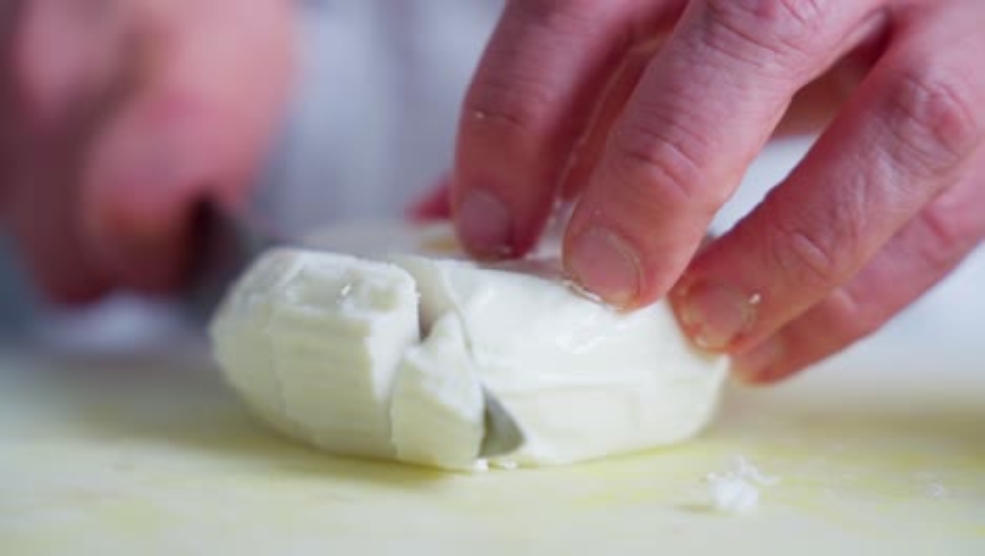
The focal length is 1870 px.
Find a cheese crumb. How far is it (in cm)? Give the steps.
Position in the image: (737, 487)
Edges: (712, 500), (773, 477)
Apparent span = √((773 - 712)² + (500 - 477)²) = 65 px
Physical span ≈ 1.1 cm
Depth = focal length · physical span / apparent span = 1870 · 1.1 / 65 = 31.6 cm
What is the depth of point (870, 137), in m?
0.339
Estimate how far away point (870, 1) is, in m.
0.342
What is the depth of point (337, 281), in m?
0.339
